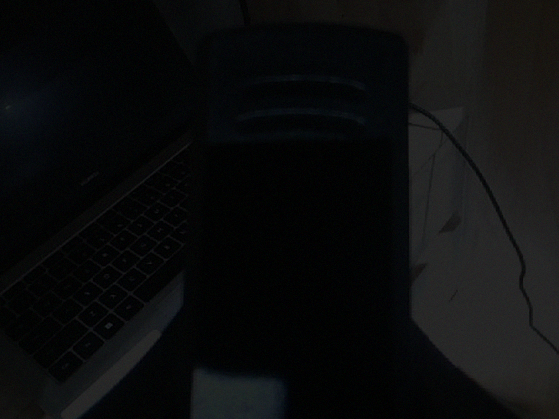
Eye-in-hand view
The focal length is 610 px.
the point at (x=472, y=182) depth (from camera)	0.74 m
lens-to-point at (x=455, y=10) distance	0.57 m
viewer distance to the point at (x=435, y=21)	0.59 m
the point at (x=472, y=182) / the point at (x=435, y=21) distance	0.22 m
